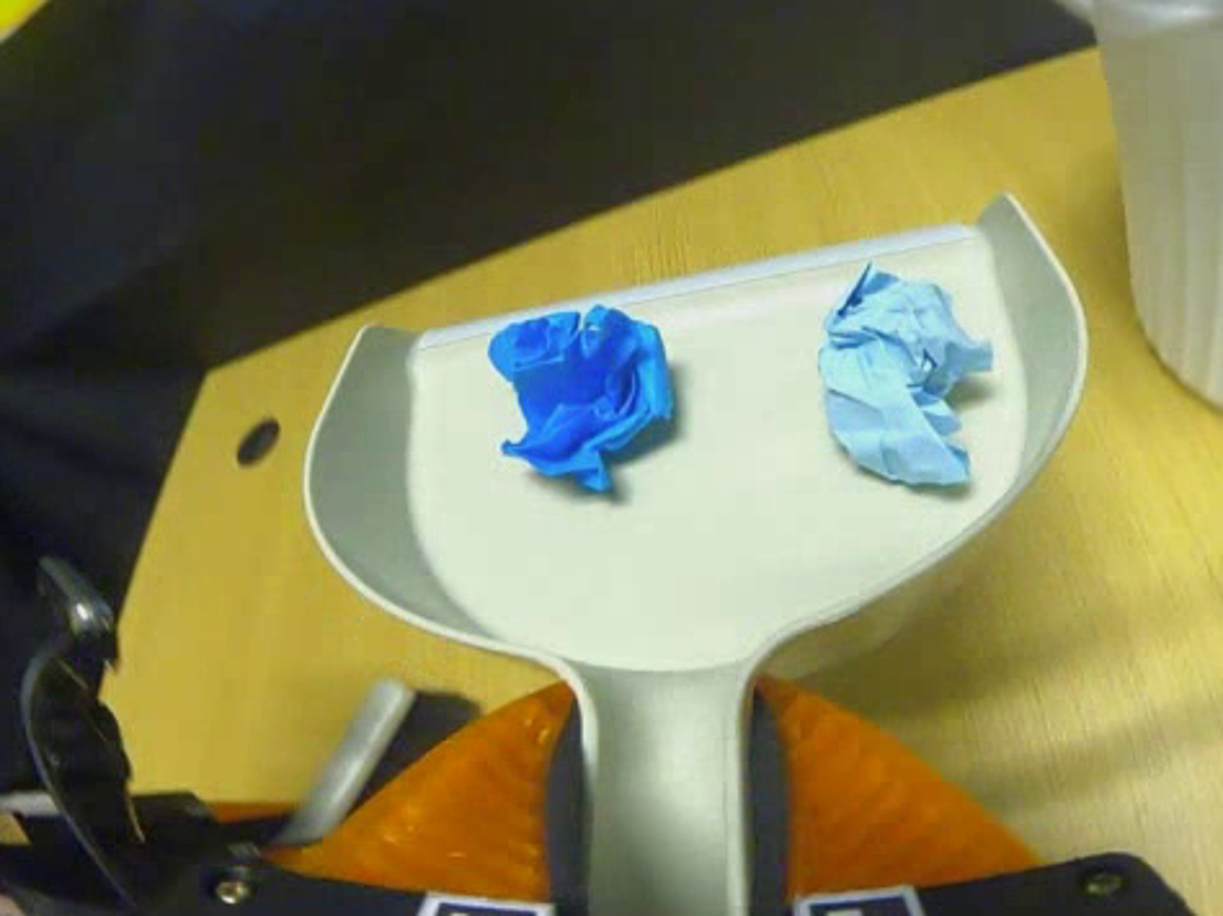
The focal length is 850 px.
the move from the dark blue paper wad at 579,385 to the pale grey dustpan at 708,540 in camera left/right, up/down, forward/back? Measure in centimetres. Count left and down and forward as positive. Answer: [-3.0, 3.9, -1.7]
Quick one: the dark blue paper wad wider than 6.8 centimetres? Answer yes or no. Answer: No
